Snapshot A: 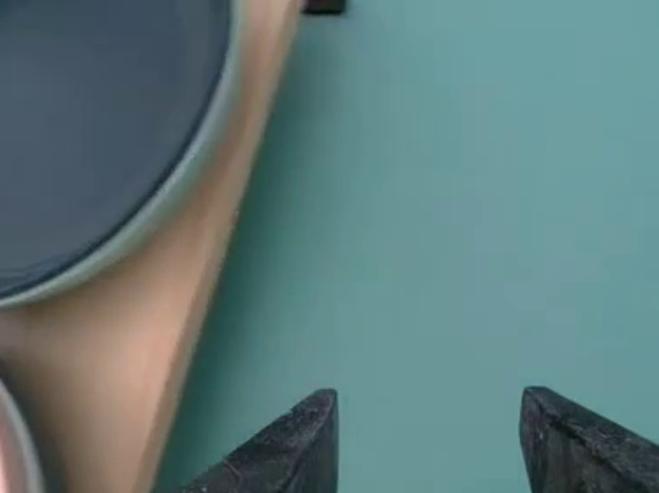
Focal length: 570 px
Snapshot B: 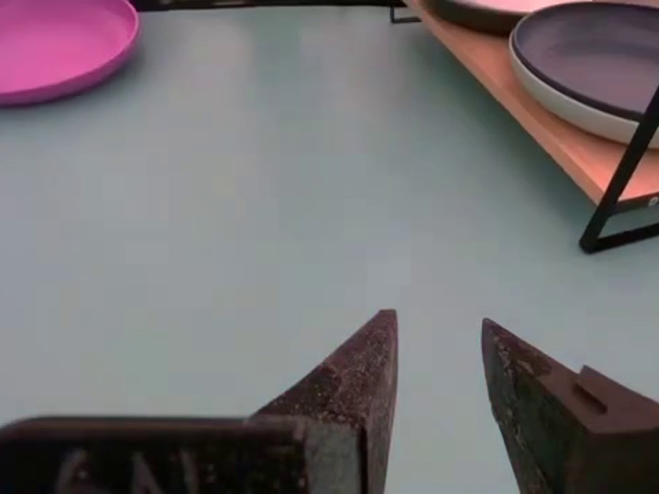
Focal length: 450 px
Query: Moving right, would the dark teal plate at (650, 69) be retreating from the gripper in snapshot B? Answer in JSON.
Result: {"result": true}
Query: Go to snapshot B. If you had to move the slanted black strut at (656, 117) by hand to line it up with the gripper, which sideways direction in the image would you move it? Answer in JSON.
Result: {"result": "left"}
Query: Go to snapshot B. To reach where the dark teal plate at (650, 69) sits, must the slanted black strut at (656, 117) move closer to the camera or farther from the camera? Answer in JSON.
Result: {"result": "farther"}
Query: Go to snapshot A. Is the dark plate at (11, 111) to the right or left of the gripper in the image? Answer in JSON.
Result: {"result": "left"}
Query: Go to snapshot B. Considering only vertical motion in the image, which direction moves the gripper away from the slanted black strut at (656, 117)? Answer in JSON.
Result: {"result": "down"}
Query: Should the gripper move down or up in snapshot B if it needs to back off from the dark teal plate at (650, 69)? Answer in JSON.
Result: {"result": "down"}
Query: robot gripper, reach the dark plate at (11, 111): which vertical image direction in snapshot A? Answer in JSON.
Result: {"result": "up"}
